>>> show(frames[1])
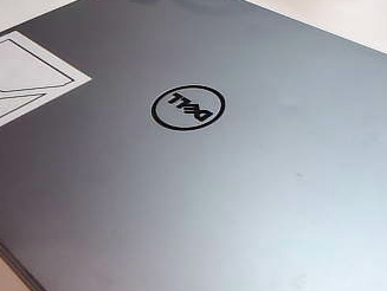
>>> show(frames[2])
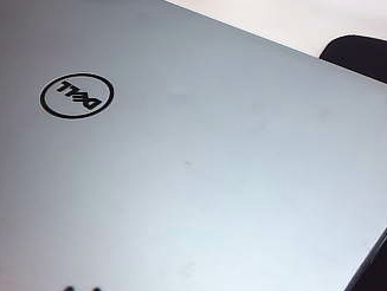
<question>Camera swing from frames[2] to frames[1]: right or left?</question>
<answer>left</answer>
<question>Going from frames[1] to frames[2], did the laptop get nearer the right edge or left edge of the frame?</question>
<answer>left edge</answer>
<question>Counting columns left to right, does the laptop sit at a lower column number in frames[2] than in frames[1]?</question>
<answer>yes</answer>
